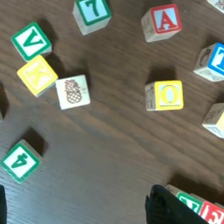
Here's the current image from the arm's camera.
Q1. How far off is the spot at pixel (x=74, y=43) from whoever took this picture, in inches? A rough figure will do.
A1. About 12 inches.

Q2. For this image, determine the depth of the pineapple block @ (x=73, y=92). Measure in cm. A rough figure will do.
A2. About 26 centimetres.

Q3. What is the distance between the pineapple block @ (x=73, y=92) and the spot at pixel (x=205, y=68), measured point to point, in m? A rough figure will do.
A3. About 0.15 metres.

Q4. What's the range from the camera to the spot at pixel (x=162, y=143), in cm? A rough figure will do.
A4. About 32 centimetres.

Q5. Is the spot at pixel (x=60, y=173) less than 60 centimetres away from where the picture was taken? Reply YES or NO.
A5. YES.

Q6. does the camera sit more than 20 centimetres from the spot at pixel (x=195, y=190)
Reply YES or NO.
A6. YES.

